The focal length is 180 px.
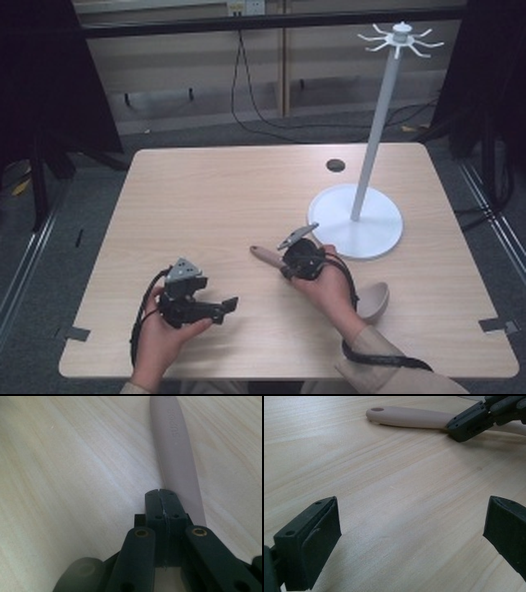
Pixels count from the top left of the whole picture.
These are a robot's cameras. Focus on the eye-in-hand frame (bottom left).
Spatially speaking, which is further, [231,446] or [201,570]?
[231,446]

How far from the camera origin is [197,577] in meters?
0.06

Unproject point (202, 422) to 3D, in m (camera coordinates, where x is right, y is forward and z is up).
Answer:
(0.054, 0.131, 0.054)

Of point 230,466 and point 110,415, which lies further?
point 110,415

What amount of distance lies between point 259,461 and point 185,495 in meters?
0.07

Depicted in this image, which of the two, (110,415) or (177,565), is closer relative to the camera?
(177,565)

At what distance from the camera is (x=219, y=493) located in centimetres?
11.4

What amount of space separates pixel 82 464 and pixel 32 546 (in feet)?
0.20

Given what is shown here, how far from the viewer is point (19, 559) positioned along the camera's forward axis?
0.370 feet

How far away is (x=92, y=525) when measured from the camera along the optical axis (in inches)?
4.53

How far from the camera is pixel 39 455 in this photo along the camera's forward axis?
0.13 m

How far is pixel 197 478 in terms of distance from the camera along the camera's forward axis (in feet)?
0.37

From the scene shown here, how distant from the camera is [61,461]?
0.430 feet

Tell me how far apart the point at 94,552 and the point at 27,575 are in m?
0.04

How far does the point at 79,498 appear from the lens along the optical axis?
0.398 ft

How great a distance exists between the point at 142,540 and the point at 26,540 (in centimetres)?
8.6

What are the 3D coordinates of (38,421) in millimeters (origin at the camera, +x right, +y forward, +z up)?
(-72, 144, 57)
